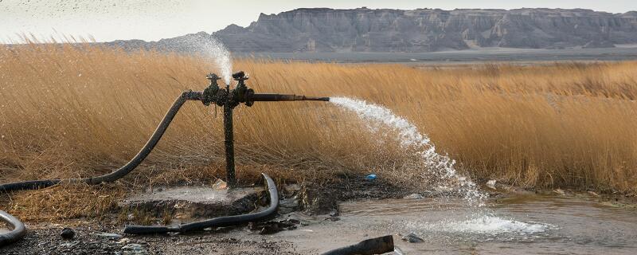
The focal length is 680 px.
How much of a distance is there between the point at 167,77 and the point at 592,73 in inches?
508

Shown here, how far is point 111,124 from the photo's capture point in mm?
6332

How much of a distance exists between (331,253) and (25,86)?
5065mm

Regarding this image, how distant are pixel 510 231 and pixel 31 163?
13.2 ft

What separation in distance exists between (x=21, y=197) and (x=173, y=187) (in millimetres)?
1113

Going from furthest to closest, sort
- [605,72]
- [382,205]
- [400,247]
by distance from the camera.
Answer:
[605,72], [382,205], [400,247]

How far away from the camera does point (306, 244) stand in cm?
420

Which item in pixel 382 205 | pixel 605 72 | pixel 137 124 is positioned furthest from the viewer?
pixel 605 72

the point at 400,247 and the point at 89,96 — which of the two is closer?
the point at 400,247

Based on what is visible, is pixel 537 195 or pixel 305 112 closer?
pixel 537 195

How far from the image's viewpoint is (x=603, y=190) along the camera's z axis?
5.87 meters

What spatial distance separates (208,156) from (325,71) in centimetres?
631

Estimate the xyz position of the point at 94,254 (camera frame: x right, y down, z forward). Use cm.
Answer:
(-127, 72, 387)

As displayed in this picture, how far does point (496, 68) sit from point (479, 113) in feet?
55.3

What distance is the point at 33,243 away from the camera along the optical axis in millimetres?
4059

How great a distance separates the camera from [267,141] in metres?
6.41

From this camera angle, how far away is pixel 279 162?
6.17 metres

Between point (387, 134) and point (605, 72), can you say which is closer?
point (387, 134)

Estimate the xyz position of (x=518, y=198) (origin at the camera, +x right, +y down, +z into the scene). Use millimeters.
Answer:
(1658, 584, 5641)

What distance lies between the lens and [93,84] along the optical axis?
7.31m

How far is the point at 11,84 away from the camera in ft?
23.9

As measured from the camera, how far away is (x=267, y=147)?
20.8 feet

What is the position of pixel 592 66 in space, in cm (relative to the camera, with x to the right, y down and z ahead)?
(849, -189, 2114)
